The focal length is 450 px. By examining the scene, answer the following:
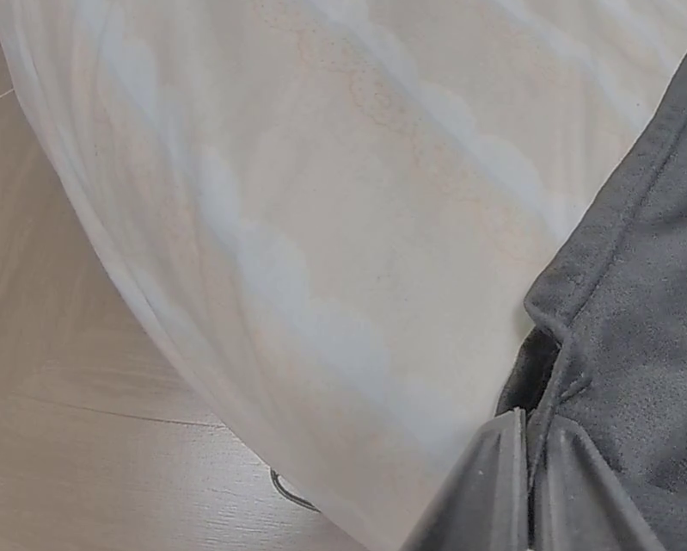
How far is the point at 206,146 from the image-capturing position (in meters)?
0.135

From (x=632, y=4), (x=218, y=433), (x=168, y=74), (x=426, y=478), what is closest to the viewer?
(x=426, y=478)

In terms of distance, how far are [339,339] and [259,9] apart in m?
0.117

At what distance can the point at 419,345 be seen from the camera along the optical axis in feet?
0.390

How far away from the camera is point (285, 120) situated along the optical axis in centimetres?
13.6

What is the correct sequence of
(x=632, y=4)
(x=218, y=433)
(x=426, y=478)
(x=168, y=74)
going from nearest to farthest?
(x=426, y=478)
(x=168, y=74)
(x=632, y=4)
(x=218, y=433)

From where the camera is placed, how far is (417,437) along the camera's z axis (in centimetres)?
11.8

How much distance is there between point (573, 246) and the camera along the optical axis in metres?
0.123

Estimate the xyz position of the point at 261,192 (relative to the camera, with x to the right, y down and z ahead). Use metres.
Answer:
(-0.023, -0.022, 0.130)

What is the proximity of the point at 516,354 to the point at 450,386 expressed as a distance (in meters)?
0.020

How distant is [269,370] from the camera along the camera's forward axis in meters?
0.134

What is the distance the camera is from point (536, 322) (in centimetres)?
11.5

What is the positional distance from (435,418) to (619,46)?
194 mm

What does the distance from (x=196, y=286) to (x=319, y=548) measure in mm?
433

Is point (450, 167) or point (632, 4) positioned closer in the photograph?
point (450, 167)

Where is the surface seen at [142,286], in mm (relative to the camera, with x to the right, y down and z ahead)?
(-84, 6, 195)

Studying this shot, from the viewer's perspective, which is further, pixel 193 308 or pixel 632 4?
pixel 632 4

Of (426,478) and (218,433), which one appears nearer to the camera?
(426,478)

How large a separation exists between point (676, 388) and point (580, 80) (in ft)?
0.429

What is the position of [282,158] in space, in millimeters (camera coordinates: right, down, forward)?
(-19, -33, 132)

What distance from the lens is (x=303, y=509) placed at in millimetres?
488

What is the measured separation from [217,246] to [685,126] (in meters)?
0.191

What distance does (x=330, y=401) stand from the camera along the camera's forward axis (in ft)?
0.411
